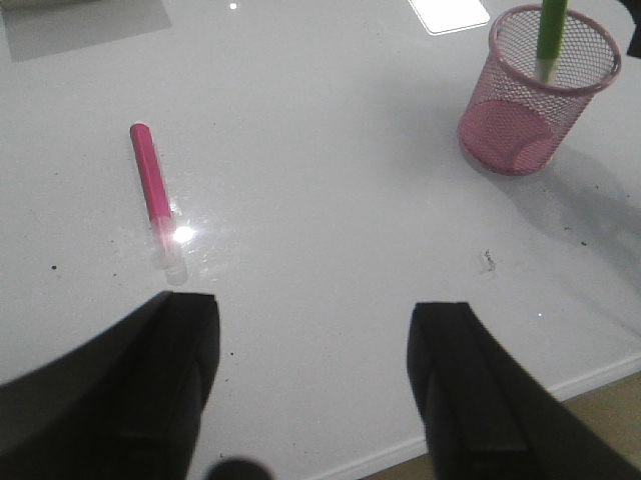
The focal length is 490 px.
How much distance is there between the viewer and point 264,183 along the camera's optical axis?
0.395 meters

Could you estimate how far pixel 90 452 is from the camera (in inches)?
2.93

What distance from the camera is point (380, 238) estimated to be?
37.2 cm

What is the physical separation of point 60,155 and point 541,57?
0.379 m

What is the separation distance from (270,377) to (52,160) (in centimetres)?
25.3

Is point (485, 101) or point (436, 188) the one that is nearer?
point (485, 101)

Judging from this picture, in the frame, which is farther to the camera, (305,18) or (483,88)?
(305,18)

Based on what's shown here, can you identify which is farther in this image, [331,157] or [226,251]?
[331,157]

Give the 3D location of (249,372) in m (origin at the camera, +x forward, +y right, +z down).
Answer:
(0.319, -0.046, 0.100)

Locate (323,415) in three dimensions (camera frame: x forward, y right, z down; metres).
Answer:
(0.306, 0.001, 0.123)

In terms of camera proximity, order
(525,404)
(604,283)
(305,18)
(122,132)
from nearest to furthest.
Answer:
(525,404)
(604,283)
(122,132)
(305,18)

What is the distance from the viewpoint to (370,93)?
0.448 metres

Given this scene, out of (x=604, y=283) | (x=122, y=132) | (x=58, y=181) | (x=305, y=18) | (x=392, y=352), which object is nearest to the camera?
(x=392, y=352)

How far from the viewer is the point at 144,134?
0.403 metres

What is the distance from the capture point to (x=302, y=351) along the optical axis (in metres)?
0.327

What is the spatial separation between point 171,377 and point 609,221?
389 mm

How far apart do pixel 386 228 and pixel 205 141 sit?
0.169 metres

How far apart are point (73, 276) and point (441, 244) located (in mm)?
267

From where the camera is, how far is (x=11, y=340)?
32.6cm

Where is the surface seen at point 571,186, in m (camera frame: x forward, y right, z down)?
(0.401, 0.202, -0.025)

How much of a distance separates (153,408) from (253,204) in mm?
307

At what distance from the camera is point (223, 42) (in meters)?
0.477

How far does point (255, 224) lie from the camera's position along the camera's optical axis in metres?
0.376
